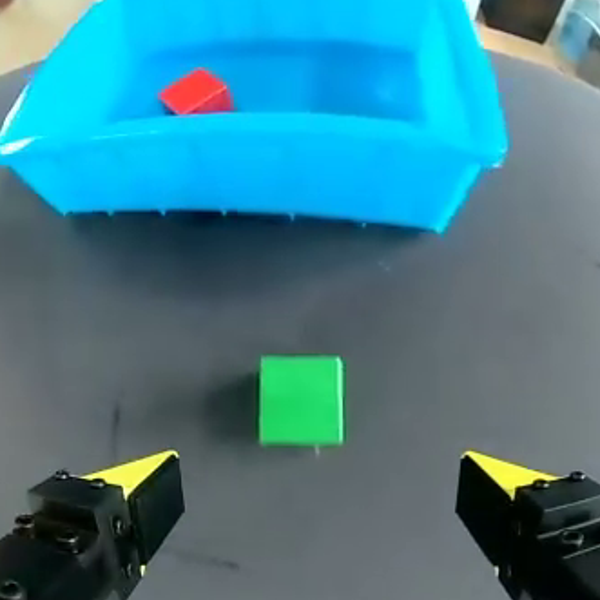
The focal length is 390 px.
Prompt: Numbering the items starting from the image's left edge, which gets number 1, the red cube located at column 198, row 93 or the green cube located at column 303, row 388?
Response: the red cube

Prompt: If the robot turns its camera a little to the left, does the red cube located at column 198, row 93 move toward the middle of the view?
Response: yes

